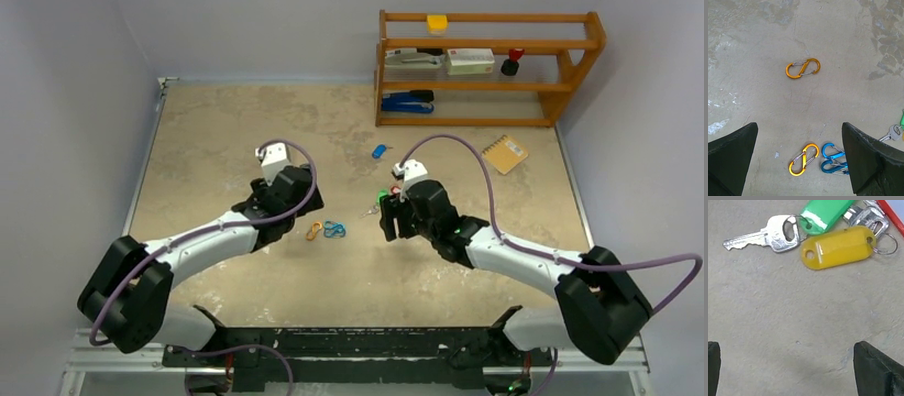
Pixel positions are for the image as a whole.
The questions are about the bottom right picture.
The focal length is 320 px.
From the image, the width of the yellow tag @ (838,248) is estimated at 2 cm.
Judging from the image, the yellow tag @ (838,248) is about 5 cm long.
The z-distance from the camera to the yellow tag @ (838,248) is 20 cm.
